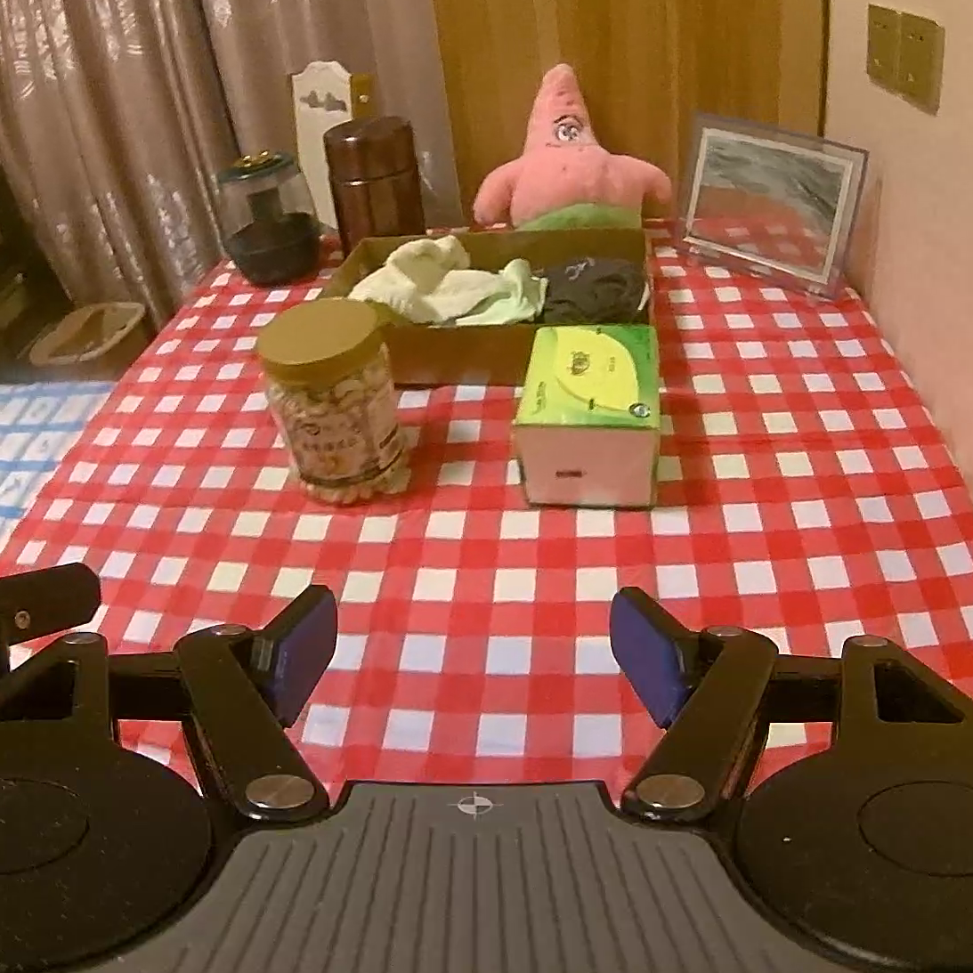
Is the cardboard box @ (587, 421) more than 0.14 metres wide, edge to edge? Format: JSON
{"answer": false}
what is distance of the tan lid @ (320, 341) to the camera
In meters, please. No need to be exact. Format: JSON
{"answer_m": 0.46}
When you look at this photo, can you tell me which of the two, the pink star plush @ (562, 167) or the cardboard box @ (587, 421), is positioned farther away from the camera that took it? Format: JSON
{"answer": "pink star plush"}
